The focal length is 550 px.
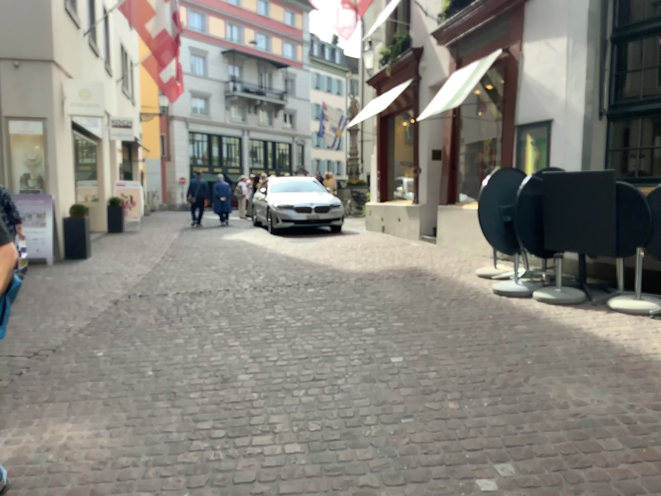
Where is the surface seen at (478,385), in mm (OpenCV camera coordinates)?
(901, 806, 3225)

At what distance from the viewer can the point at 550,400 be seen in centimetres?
296

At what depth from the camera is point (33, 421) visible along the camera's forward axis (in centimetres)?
304

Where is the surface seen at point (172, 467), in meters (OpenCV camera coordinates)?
(-0.70, 1.01, 2.51)

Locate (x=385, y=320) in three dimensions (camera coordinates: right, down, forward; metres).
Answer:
(0.52, 0.63, 4.76)

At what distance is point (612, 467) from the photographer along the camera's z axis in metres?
2.30

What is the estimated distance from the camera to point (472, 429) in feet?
8.84

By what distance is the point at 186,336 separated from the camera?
15.1 feet

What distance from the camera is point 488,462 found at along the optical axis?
2.39 meters

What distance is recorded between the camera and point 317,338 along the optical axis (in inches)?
171

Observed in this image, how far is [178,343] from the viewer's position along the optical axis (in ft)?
14.4

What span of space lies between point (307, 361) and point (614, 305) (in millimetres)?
2892

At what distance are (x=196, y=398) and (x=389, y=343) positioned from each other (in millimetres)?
1519

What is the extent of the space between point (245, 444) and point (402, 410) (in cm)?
85

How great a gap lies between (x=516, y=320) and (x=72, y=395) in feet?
11.0

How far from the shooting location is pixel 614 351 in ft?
12.0
